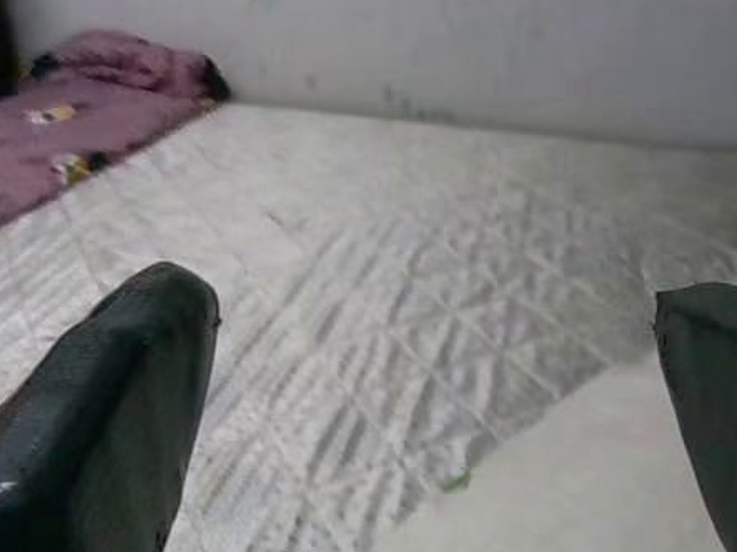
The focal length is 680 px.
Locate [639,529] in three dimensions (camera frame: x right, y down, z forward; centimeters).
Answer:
(14.8, 13.8, 36.4)

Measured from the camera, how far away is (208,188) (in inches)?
44.28

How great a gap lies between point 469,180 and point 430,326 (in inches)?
17.32

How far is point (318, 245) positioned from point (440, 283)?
0.624ft

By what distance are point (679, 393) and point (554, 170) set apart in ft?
3.748

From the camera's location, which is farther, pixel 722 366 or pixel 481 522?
pixel 481 522

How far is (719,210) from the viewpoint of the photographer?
40.94 inches

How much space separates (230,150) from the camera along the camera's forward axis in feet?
4.186

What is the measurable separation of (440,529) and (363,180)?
0.803m

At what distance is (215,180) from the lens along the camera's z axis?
3.779 feet

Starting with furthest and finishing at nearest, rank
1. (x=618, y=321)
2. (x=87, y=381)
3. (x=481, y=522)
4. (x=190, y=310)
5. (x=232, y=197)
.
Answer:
(x=232, y=197)
(x=618, y=321)
(x=481, y=522)
(x=190, y=310)
(x=87, y=381)

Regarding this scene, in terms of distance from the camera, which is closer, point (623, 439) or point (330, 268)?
point (623, 439)

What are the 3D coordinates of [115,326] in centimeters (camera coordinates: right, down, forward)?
(-2.8, 0.6, 7.6)

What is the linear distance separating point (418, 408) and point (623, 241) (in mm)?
466

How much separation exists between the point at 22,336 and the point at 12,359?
0.141 feet

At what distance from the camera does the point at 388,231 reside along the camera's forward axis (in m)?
0.985

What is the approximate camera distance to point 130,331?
7.6 centimetres

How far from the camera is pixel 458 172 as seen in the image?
3.870ft

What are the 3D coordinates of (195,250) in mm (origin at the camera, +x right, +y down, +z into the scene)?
(-239, -36, 945)

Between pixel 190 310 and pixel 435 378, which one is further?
pixel 435 378

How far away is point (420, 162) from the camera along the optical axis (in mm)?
1218

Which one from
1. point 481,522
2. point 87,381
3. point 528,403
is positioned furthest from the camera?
point 528,403

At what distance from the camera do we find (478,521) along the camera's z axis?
0.406 metres
